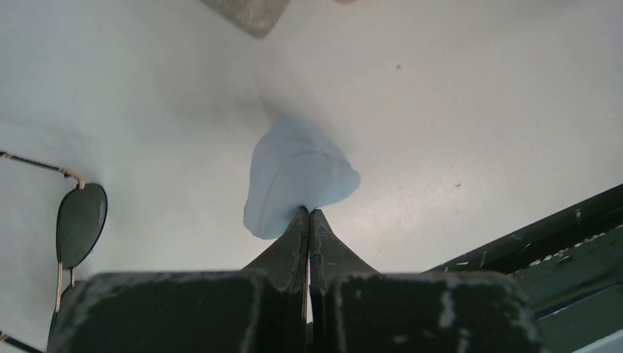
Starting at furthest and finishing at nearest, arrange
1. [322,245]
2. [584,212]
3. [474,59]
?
[584,212]
[474,59]
[322,245]

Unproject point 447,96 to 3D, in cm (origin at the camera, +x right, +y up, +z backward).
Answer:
(11.7, 7.3, -27.8)

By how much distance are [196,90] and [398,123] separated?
0.17 metres

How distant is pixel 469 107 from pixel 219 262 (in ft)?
0.86

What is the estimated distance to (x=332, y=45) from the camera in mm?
259

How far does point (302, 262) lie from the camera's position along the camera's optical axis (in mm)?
86

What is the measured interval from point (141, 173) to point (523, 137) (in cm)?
34.2

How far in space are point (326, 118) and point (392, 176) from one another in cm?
7.9

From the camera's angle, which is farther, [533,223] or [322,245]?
[533,223]

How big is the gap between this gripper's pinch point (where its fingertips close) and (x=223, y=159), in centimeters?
14.3

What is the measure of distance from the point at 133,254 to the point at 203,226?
6.5 cm

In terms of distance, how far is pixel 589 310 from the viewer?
1.098ft

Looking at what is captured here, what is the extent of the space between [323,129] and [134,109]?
0.503 feet

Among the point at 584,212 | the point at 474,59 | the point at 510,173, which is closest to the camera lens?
the point at 474,59

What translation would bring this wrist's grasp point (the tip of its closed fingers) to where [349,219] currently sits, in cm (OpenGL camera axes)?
(3.4, -1.9, -14.0)

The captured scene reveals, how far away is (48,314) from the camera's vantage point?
27.3 cm

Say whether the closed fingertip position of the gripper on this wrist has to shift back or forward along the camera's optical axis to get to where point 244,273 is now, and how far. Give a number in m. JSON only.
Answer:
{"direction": "back", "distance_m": 0.116}

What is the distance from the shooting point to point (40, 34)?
23.5cm

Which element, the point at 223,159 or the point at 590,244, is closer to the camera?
the point at 223,159

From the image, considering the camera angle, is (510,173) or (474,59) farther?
(510,173)

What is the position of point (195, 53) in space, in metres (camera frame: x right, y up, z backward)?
(-0.093, 0.099, -0.249)

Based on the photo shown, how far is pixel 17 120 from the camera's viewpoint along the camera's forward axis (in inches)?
9.59

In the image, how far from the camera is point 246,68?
25.5 centimetres

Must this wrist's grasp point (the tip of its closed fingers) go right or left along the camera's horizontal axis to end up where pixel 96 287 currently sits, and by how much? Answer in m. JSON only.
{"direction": "left", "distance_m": 0.020}

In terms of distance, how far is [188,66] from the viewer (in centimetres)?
25.0

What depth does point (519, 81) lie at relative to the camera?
0.28m

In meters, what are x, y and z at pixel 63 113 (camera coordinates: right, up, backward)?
(-0.197, 0.052, -0.246)
